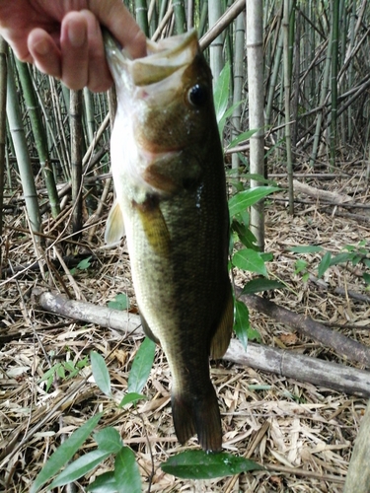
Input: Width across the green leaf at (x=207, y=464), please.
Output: 2.7 centimetres
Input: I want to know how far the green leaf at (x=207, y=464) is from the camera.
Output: 60.0 centimetres
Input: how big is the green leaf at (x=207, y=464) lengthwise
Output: 10.0 centimetres
